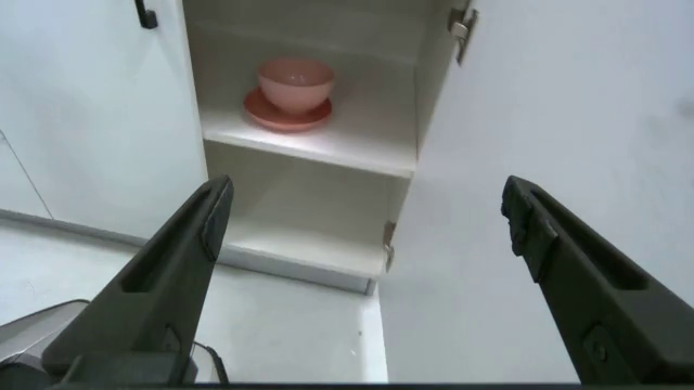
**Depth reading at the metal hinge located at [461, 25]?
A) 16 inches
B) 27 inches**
A) 16 inches

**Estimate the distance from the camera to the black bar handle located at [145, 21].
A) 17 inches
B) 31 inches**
A) 17 inches

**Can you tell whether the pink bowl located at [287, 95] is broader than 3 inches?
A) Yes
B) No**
A) Yes

